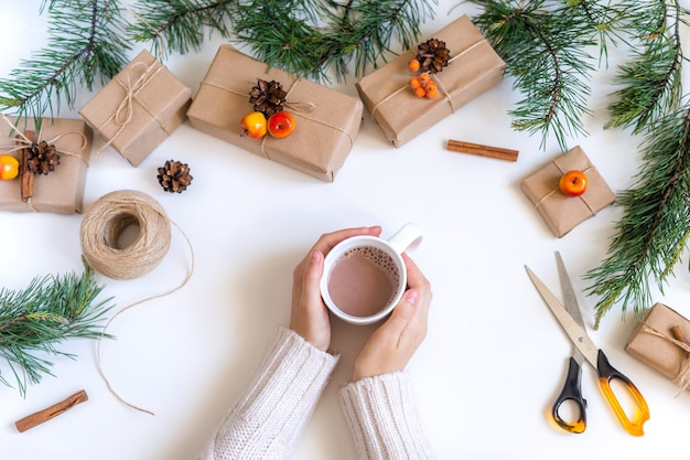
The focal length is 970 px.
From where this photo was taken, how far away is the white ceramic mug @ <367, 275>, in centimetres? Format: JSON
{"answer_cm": 94}
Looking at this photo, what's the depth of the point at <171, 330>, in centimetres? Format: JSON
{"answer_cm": 98}
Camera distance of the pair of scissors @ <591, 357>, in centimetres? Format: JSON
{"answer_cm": 94}
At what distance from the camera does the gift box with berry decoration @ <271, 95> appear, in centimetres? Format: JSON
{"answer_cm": 96}
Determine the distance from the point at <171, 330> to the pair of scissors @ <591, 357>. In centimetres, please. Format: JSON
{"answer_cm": 41}
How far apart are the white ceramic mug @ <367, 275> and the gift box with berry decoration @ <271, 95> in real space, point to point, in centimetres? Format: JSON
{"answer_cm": 20}
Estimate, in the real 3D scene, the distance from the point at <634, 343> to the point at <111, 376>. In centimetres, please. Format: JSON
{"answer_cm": 51}
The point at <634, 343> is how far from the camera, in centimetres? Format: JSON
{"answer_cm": 94}
